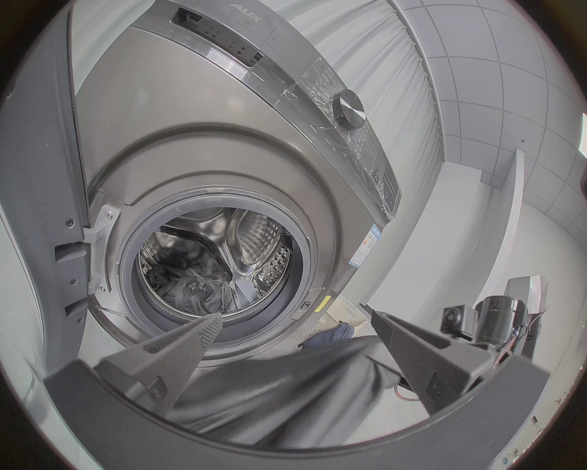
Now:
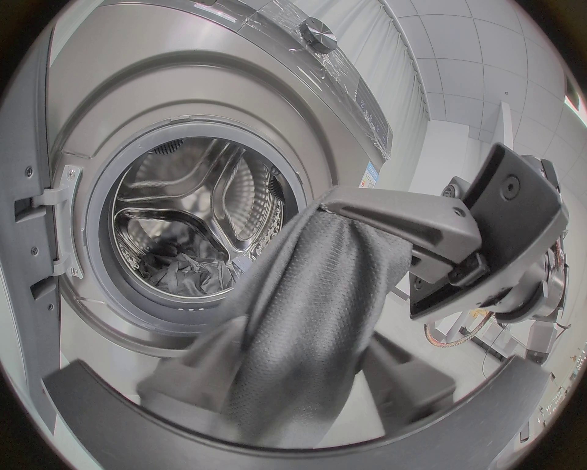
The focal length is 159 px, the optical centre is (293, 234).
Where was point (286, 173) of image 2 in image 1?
[298, 239]
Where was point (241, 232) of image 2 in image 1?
[247, 256]
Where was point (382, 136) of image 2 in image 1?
[390, 200]
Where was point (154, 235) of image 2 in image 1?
[166, 246]
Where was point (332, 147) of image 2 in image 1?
[341, 216]
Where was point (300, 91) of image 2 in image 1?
[322, 169]
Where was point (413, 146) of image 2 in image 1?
[425, 187]
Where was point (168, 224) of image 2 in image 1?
[182, 240]
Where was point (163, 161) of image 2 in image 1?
hidden
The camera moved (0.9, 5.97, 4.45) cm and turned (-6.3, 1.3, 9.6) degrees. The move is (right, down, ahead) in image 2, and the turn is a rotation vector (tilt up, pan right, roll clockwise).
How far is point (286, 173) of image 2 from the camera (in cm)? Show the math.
Match in image 1: (298, 239)
Lens distortion: small
Corrected for the turn = (298, 239) rotated by (6.3, -1.3, -9.6) degrees = (294, 221)
Disparity in y = 221 - 173 = 48 px
Pixels from centre = 221 - 234 = -13 px
Depth = (focal length × move down - pixels from centre × move ahead) / disparity = (159 × 5.97 - (-13) × 4.45) / 48 = (949.23 - (-57.85)) / 48 = 1007.08 / 48 = 21.0 cm
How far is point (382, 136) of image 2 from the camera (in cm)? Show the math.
Match in image 1: (390, 200)
Lens distortion: too large to triangulate
Estimated depth ≈ 27.7 cm
